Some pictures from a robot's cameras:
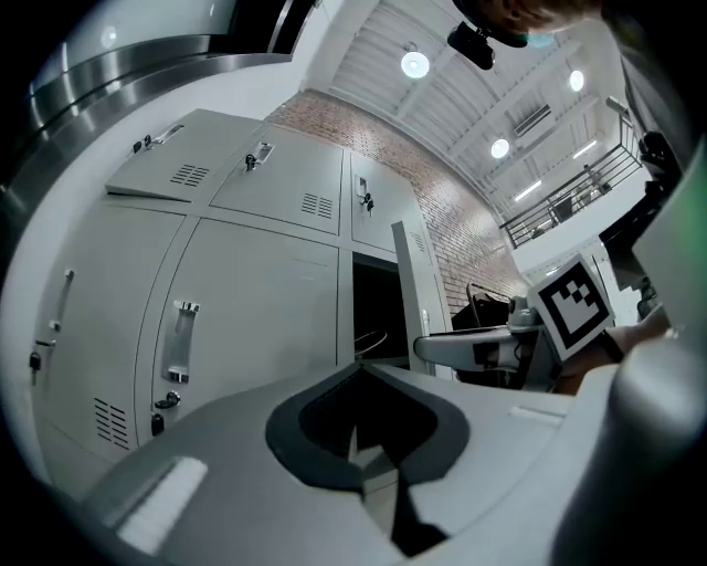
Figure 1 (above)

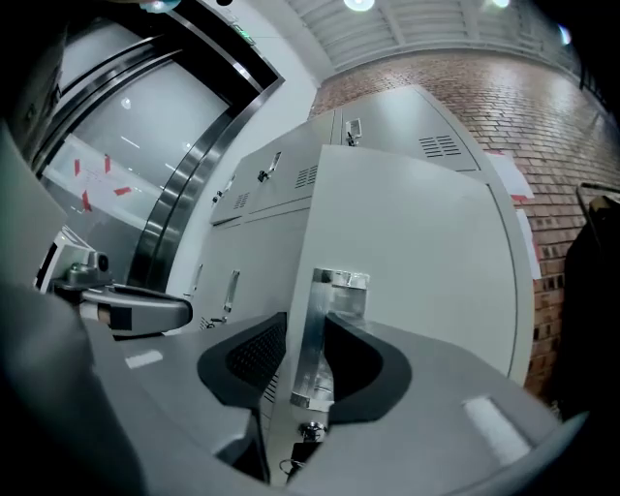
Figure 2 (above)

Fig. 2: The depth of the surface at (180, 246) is five hundred fourteen millimetres.
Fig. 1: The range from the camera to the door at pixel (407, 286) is two hundred ten millimetres.
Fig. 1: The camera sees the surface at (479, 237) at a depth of two thousand sixty-one millimetres.
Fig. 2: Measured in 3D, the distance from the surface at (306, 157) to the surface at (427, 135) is three hundred ten millimetres.
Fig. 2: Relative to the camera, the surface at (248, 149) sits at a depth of eight hundred twenty-six millimetres.
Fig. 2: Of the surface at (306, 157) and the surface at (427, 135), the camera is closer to the surface at (427, 135).
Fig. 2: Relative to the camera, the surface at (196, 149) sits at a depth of seven hundred eight millimetres.
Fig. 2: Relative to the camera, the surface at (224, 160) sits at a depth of six hundred eighty-six millimetres.
